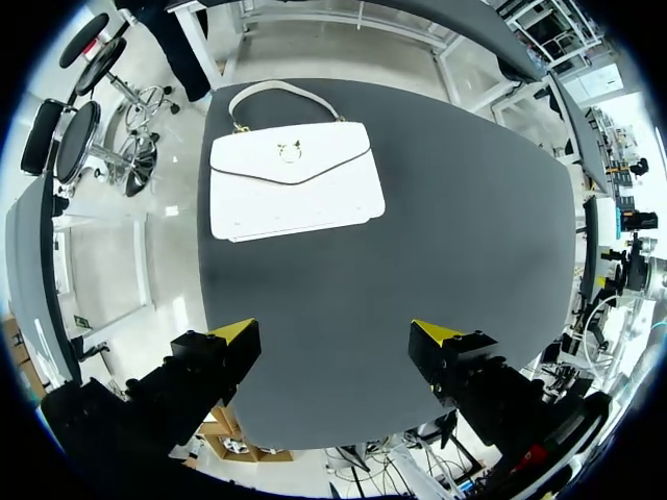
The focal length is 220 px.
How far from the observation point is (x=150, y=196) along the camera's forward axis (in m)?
0.937

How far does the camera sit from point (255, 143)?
0.743 feet

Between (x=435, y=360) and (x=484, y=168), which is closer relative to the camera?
(x=435, y=360)

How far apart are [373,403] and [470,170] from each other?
482 millimetres

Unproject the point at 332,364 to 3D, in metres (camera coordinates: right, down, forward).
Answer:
(0.000, 0.185, 0.319)

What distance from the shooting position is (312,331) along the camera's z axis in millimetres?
311

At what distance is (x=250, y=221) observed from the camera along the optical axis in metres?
0.228

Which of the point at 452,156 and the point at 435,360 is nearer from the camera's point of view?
the point at 435,360

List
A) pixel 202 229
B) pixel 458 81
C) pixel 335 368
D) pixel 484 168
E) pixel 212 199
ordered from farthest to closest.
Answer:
1. pixel 458 81
2. pixel 484 168
3. pixel 335 368
4. pixel 202 229
5. pixel 212 199

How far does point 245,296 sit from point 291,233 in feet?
0.367

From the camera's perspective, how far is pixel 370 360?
329mm

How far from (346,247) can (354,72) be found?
54.74 inches

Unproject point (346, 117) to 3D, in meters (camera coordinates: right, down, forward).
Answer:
(0.021, -0.208, 0.306)

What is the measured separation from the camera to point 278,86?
0.919 feet

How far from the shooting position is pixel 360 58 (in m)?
1.097

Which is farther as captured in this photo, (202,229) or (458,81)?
(458,81)

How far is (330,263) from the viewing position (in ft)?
1.022

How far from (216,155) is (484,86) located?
2.185 m

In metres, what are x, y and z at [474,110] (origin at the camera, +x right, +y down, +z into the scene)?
(1.009, -0.978, 1.103)

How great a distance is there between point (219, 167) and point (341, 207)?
151 millimetres

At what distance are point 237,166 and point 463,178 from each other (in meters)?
0.373

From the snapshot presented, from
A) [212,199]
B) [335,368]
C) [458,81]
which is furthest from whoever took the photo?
[458,81]

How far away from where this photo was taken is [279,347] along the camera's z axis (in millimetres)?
304
